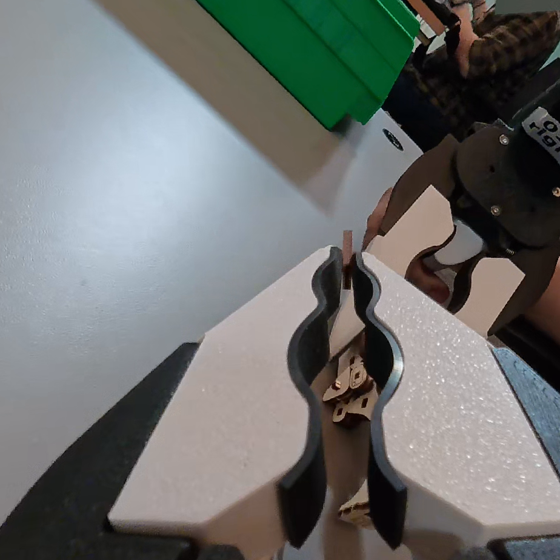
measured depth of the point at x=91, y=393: 15.5 cm.
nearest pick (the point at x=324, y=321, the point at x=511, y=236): The point at x=324, y=321.
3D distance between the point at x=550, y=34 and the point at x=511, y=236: 185.6 cm.
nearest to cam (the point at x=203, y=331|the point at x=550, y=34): The point at x=203, y=331.
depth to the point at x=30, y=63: 23.4 cm.
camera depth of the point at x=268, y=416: 8.0 cm.
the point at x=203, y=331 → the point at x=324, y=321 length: 10.1 cm.
